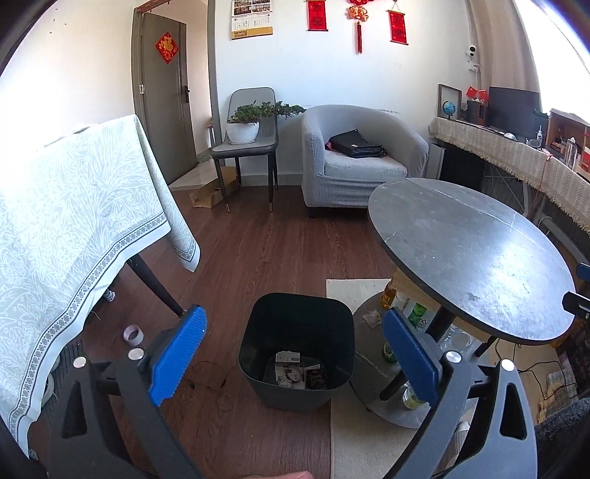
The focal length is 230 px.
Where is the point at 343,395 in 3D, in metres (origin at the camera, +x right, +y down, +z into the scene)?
(0.146, 0.439, 0.537)

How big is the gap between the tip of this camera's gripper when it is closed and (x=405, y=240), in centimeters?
21.5

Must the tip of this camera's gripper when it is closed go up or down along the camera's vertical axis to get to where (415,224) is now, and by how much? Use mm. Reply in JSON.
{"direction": "up", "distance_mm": 65}

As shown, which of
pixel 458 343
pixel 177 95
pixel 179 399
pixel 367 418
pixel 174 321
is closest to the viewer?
pixel 458 343

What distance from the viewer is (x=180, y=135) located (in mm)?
2185

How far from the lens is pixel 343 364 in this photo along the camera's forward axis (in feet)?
1.53

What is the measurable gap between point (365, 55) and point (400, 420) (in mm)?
1996

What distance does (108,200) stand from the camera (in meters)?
0.31

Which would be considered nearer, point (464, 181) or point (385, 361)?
point (385, 361)

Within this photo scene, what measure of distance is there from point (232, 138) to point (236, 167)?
371 millimetres

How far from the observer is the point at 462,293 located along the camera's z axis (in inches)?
7.63

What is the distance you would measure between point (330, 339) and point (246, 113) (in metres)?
1.24

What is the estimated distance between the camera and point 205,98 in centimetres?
242.7

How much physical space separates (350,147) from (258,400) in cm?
133.3

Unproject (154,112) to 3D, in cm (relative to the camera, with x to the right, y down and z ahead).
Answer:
(-139.9, -133.2, 168.6)

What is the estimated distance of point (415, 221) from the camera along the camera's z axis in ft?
1.04

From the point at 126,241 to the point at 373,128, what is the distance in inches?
60.53

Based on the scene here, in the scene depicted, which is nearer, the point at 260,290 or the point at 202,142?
the point at 260,290

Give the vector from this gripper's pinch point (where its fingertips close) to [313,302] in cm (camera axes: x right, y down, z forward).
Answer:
(4.9, 10.1, 38.3)

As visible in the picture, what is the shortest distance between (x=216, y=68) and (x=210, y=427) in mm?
2095

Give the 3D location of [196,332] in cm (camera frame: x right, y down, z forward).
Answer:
(-4.8, 4.4, 9.9)

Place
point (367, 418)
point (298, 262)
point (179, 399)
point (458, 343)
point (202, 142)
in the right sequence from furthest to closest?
point (202, 142) → point (298, 262) → point (179, 399) → point (367, 418) → point (458, 343)

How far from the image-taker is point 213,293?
89.5 centimetres

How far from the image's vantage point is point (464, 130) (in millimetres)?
1035

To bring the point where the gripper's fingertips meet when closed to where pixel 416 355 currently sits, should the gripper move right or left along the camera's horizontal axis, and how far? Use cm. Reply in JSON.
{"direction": "right", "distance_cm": 4.9}

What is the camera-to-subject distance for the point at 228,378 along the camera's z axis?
1.950 feet

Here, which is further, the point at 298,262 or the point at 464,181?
the point at 464,181
